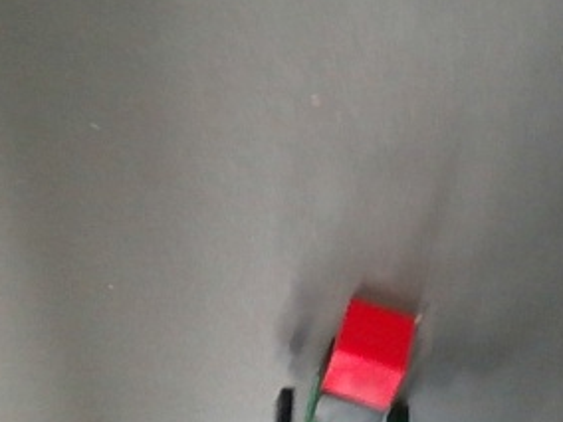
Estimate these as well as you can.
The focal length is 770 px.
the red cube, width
4 cm
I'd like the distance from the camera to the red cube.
37 cm
